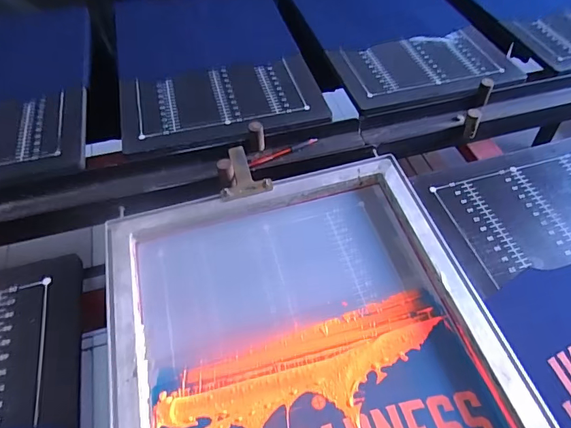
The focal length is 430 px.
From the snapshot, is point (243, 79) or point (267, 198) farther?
point (243, 79)

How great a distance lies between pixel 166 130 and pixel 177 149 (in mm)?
60

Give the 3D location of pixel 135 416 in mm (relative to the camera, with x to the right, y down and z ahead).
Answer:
(-165, 225, 484)

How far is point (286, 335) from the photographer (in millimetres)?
552

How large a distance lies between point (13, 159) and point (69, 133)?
99 mm

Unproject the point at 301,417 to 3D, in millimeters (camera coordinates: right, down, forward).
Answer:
(19, 236, 489)

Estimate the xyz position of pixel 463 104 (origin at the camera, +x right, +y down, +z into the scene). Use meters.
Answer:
(0.349, -0.216, 0.818)

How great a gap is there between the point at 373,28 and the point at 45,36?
854 millimetres

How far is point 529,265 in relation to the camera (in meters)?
0.601

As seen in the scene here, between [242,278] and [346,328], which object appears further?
[242,278]

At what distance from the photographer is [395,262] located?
61.0 cm

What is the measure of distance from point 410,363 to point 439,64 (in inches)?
26.87

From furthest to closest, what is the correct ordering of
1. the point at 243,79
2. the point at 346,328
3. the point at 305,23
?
1. the point at 305,23
2. the point at 243,79
3. the point at 346,328

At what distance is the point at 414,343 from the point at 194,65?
0.737 m

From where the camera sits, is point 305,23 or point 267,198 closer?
point 267,198

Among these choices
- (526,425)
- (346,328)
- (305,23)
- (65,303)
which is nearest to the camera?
(526,425)

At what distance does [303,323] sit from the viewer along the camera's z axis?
558mm

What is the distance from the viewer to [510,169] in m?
0.721

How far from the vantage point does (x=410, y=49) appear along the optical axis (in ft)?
3.180

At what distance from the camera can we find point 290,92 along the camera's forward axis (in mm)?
888

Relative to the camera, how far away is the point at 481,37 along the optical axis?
3.253ft

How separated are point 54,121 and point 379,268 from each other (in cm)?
66.4

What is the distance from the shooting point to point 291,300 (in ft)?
1.897
